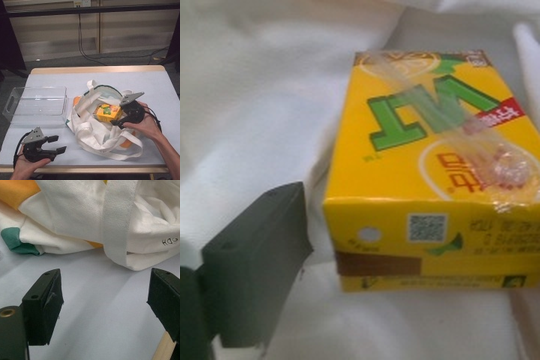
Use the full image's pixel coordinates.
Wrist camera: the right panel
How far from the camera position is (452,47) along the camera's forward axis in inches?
7.76

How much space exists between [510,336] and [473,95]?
7.8 centimetres

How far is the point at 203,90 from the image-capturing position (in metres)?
0.183

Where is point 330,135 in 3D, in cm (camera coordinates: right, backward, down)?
(-1.4, -16.5, -2.2)

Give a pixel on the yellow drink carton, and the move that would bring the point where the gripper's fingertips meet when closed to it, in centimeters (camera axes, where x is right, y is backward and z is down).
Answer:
(444, 176), offset (-0.4, 3.7, -0.7)

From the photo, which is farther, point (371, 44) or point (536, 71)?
point (371, 44)

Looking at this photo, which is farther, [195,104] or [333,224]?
[195,104]

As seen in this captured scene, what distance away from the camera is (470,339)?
10.3 cm

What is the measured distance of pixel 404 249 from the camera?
7.6 cm

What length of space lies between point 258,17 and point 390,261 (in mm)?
170

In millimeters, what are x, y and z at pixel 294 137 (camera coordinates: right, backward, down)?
(-31, -165, -21)

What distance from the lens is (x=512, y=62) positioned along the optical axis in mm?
181

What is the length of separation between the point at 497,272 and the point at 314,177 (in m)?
0.094

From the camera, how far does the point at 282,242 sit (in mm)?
85

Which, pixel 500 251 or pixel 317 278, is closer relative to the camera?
pixel 500 251

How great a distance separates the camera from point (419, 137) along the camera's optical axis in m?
0.084

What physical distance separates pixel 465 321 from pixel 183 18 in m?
0.205

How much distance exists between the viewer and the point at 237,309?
70mm
